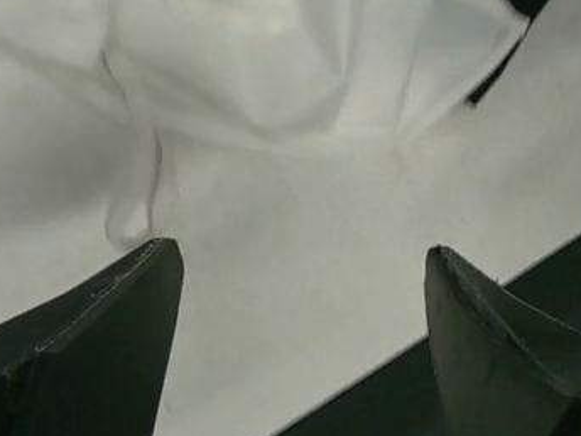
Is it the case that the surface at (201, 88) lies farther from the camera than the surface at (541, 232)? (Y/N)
N.
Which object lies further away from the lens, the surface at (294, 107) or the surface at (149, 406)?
The surface at (294, 107).
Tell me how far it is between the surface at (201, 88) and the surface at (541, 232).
207 millimetres.
